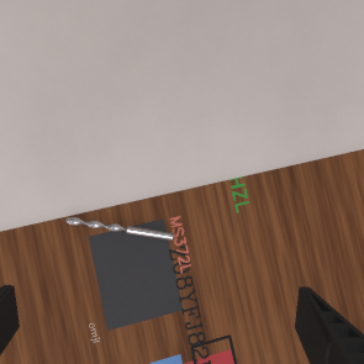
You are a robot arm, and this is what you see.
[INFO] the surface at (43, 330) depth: 6.8 in
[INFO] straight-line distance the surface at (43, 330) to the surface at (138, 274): 2.1 in
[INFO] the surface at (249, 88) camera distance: 7.2 in
